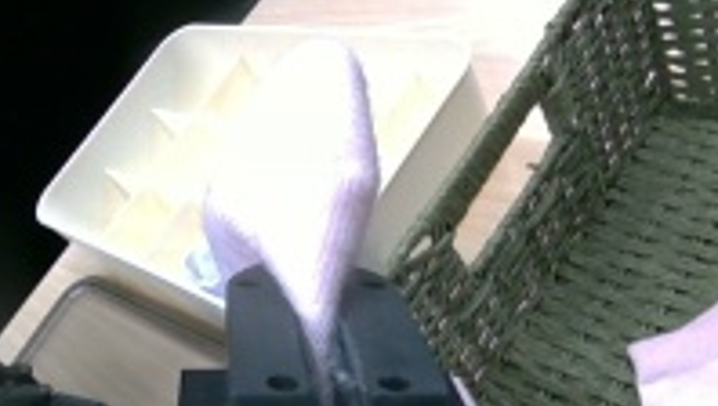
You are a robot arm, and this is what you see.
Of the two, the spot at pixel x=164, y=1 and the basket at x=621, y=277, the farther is the spot at pixel x=164, y=1.
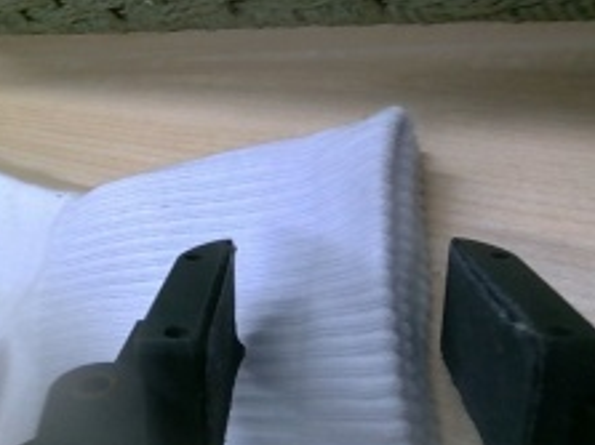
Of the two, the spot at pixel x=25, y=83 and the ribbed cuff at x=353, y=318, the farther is the spot at pixel x=25, y=83.
